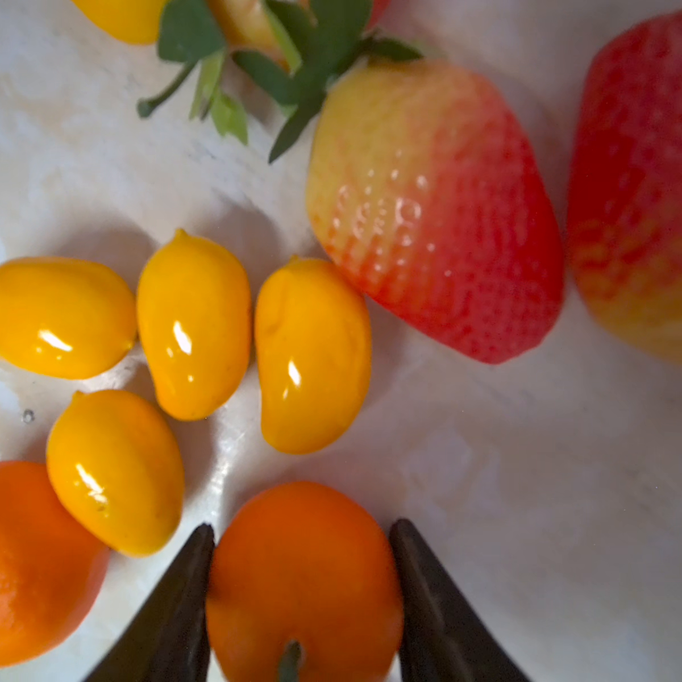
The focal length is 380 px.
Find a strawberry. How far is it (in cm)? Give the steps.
Pixel: (430, 214)
Endpoints: (326, 250), (540, 177)
Apparent span = sqrt((540 - 326)^2 + (250 - 177)^2) = 226 px
Physical span ≈ 3.9 cm
Distance = focal length * physical span / apparent span = 380 * 3.9 / 226 = 6.6 cm
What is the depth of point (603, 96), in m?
0.070
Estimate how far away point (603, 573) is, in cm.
9.3
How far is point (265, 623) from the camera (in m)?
0.070
